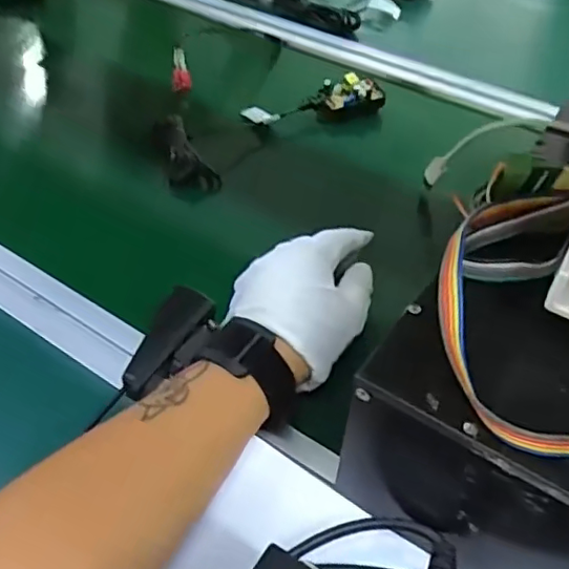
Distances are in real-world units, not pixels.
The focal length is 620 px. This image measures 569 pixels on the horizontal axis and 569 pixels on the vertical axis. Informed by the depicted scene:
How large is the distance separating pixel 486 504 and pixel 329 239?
0.173 metres

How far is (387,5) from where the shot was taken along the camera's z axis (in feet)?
2.472

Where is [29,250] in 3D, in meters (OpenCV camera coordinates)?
(-0.495, -0.066, 1.212)

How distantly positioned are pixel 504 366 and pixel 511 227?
0.231 ft

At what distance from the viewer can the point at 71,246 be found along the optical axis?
4.253ft

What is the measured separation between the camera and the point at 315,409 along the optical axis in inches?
14.62

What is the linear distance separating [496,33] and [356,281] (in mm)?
550

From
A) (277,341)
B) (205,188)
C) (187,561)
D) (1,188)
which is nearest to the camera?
(187,561)

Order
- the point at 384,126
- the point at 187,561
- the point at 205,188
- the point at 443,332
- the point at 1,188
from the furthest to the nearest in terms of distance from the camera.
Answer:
the point at 1,188, the point at 384,126, the point at 205,188, the point at 187,561, the point at 443,332

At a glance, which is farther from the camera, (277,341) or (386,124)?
(386,124)

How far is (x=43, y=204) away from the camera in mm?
1198

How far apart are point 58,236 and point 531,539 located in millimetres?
1140

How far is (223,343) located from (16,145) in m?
0.947

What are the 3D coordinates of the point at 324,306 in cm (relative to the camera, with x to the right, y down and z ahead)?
(2.3, 1.2, 36.0)

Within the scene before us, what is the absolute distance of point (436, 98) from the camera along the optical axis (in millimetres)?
624

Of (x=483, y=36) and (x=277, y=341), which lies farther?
(x=483, y=36)

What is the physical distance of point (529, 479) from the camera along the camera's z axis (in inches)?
9.24

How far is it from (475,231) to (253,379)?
13.6 cm

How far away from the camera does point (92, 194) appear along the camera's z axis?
1311 mm

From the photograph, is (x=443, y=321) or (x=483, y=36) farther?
(x=483, y=36)

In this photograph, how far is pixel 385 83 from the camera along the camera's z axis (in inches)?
24.79

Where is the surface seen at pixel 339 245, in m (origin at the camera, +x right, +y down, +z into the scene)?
(0.034, -0.024, 0.385)

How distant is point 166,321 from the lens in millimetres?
361
